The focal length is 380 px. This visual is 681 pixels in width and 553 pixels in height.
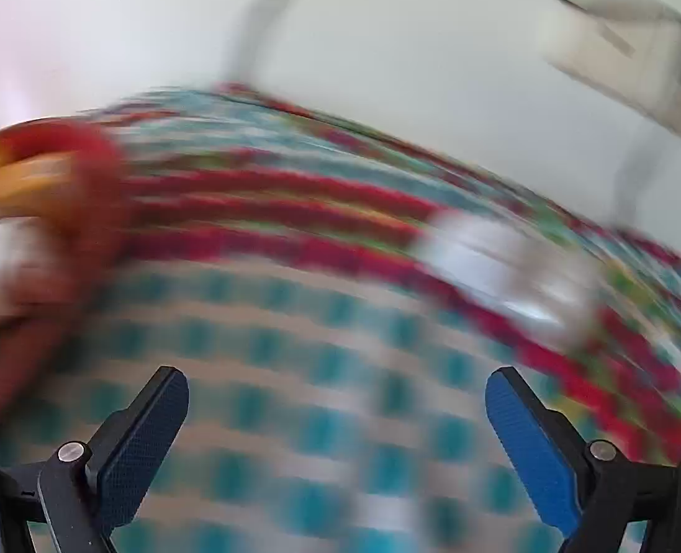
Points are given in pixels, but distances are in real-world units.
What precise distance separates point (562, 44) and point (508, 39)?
0.044 meters

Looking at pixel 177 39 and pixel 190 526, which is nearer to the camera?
pixel 190 526

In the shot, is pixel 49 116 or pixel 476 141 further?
pixel 49 116

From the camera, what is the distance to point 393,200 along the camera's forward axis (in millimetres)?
272

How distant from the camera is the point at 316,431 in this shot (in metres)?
0.156

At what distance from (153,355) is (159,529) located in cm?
8.5

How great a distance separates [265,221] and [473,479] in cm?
19.2

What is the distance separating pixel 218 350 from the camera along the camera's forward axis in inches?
6.96

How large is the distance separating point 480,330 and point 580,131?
0.197 m

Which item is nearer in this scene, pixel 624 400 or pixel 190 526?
pixel 190 526

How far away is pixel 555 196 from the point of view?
300mm

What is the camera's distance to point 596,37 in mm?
192

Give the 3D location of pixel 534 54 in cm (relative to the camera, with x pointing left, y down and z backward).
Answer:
(-15.1, -17.1, -23.1)

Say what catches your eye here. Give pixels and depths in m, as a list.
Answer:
- tray (91, 190): 0.176 m

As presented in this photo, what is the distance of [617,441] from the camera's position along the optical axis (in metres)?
0.157

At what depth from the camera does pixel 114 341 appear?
170mm

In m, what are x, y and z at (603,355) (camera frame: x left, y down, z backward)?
(-0.165, 0.051, -0.196)

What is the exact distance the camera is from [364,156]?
0.310 metres
